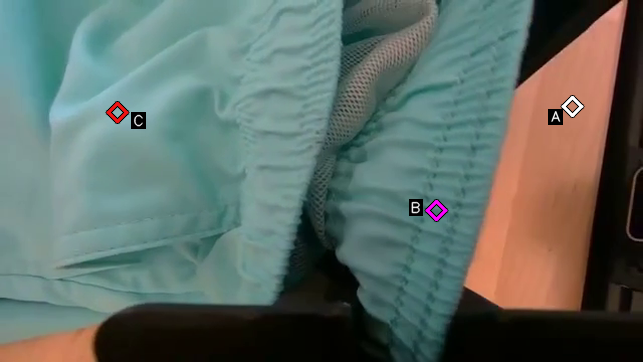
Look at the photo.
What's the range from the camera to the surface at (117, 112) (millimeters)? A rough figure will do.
The image puts the surface at (117, 112) at a depth of 126 millimetres.
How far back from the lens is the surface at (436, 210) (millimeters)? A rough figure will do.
The depth of the surface at (436, 210) is 70 millimetres.
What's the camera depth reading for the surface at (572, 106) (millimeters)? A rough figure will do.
The surface at (572, 106) appears at a camera distance of 198 millimetres.
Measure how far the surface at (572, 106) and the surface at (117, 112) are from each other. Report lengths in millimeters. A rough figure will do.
The surface at (572, 106) and the surface at (117, 112) are 245 millimetres apart.
